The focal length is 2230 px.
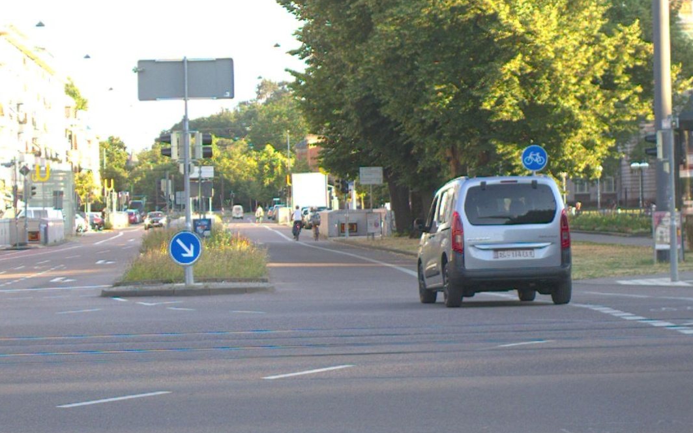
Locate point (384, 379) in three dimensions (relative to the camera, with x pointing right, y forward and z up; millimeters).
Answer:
(339, 19575, -1418)

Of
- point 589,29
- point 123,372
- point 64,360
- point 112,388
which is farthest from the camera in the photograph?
point 589,29

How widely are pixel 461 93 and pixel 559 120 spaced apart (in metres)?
2.75

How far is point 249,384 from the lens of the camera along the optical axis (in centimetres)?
1942

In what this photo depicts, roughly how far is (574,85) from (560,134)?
134 cm

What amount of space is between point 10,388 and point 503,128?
43.0 m

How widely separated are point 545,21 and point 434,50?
13.2ft

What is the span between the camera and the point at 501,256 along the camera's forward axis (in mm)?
30968

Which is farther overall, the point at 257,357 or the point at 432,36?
the point at 432,36

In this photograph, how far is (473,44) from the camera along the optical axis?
60.0 meters

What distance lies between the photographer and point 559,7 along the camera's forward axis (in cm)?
5956

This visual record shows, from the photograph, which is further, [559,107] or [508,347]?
[559,107]

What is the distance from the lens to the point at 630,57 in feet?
200

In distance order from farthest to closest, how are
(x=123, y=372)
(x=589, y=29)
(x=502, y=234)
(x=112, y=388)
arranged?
(x=589, y=29) > (x=502, y=234) > (x=123, y=372) > (x=112, y=388)

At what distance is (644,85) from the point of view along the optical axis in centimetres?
6156

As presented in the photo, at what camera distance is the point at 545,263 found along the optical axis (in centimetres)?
3107

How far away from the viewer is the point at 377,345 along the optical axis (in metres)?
24.1

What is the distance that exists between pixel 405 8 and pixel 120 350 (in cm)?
4171

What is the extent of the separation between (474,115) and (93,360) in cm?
3975

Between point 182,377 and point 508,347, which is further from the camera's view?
point 508,347

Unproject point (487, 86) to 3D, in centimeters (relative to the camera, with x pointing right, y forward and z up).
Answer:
(390, 6197, 356)

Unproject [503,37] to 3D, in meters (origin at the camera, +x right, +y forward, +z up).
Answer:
(4.19, 60.06, 4.75)

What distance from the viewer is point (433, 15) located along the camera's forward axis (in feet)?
195
